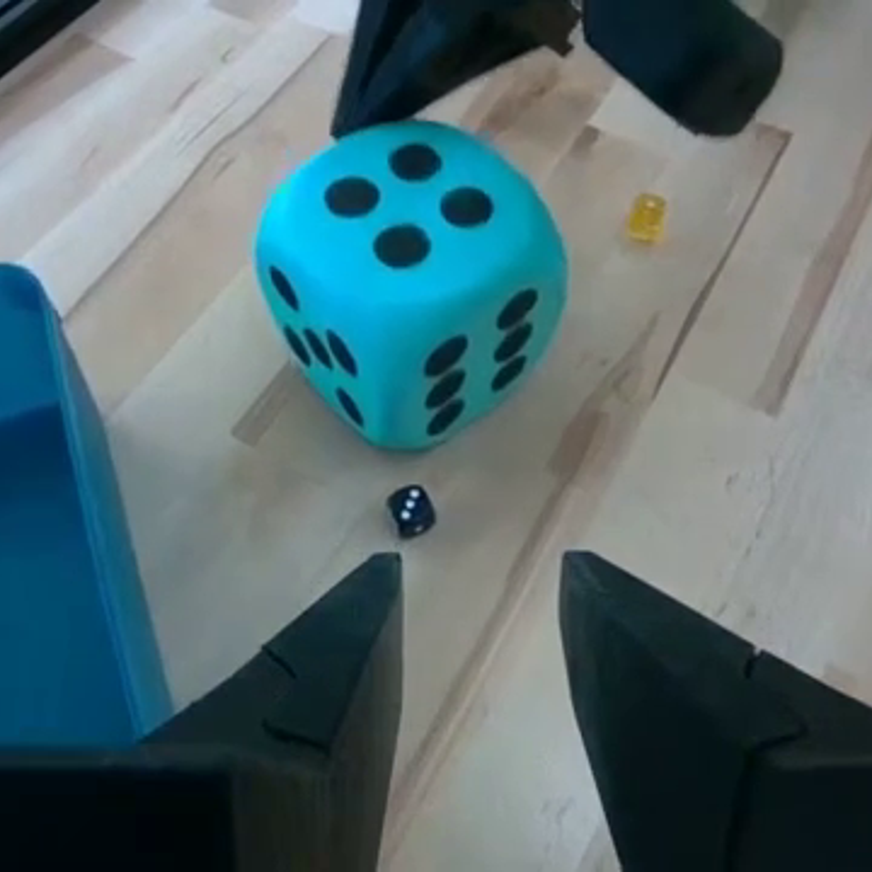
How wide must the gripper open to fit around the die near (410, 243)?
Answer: Approximately 9.5cm
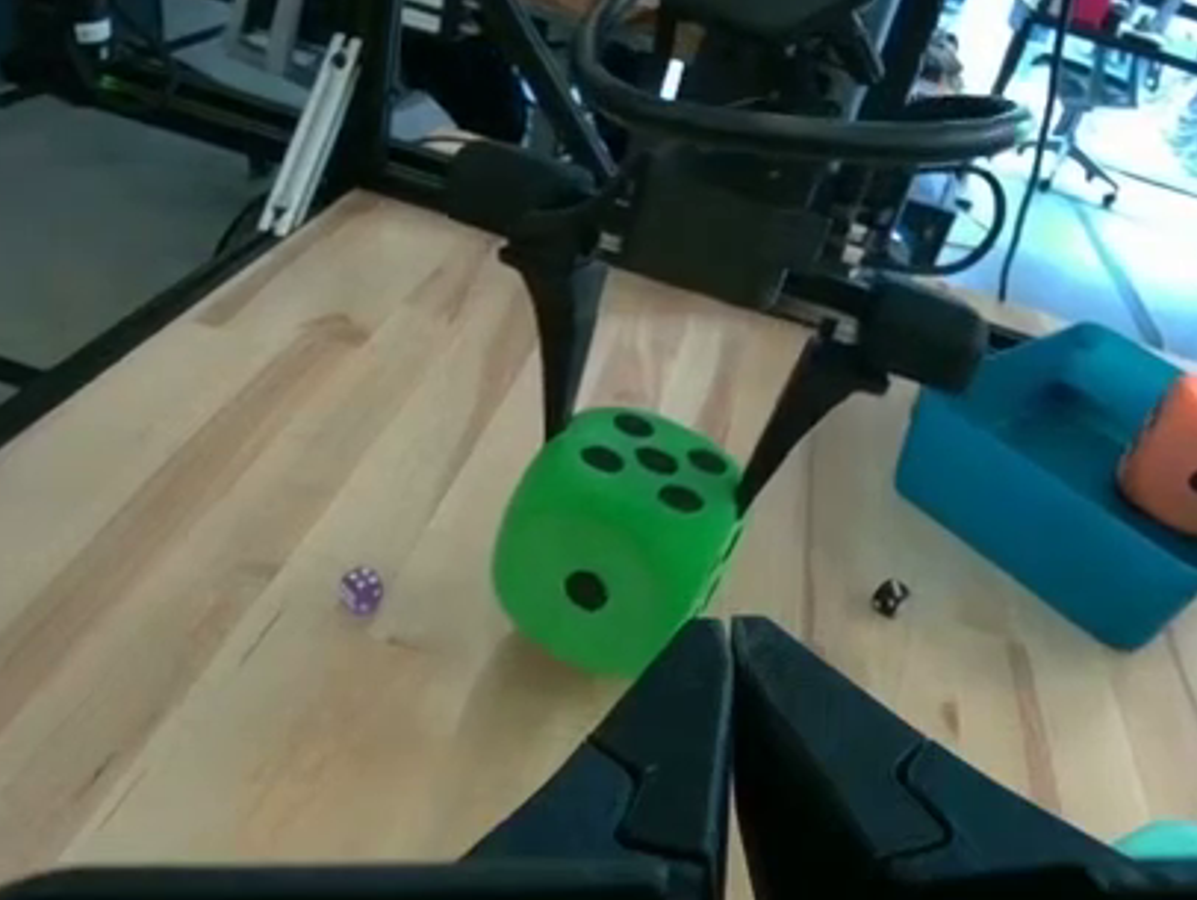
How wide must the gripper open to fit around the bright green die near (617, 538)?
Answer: Approximately 8.0cm
